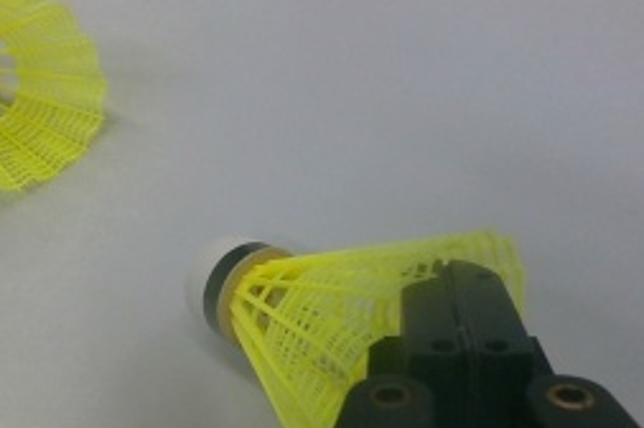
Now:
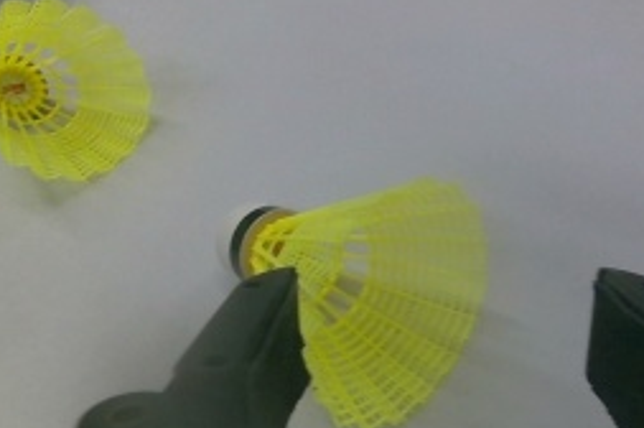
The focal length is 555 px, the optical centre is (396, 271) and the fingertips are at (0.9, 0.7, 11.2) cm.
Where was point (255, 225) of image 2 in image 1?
[241, 265]
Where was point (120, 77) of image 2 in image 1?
[69, 64]
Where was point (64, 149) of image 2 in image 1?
out of view
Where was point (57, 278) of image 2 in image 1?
out of view
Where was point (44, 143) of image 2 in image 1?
out of view
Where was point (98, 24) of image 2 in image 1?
out of view
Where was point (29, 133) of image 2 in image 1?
out of view
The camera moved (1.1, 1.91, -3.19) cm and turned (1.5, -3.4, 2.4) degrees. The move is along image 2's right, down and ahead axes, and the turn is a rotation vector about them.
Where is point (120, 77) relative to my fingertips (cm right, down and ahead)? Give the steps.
Same point in image 1: (69, 64)
Lens distortion: small
Without the rotation = (69, 64) rotated by (-1.5, 3.4, -2.4) degrees = (107, 99)
Parallax in y = 99 - 77 = 22 px
Pixels from centre = 99 - 271 = -172 px
Depth = (focal length × move down - pixels from centre × move ahead) / parallax = (555 × 1.91 - (-172) × (-3.19)) / 22 = (1060.05 - 548.68) / 22 = 511.37 / 22 = 23.2 cm
Right of the camera = (x - centre x) × depth / focal length = (120 - 396) × 23.2 / 555 = -11.5 cm
Down from the camera = (y - centre y) × depth / focal length = (77 - 271) × 23.2 / 555 = -8.1 cm
Offset = (right, down, depth) - fingertips = (-11.5, -8.1, 23.2) - (0.9, 0.7, 11.2) = (-12.4, -8.8, 12.0) cm
Would closing now pinch that exact spot? no
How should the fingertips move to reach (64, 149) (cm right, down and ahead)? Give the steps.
Same point in image 1: out of view, so can't triangulate
Estimated depth ≈ 22.8 cm
Right of the camera ≈ -13.8 cm
Down from the camera ≈ -5.1 cm
Offset = (right, down, depth) - fingertips = (-13.8, -5.1, 22.8) - (0.9, 0.7, 11.2) = (-14.7, -5.8, 11.6) cm
Would closing now pinch that exact spot? no
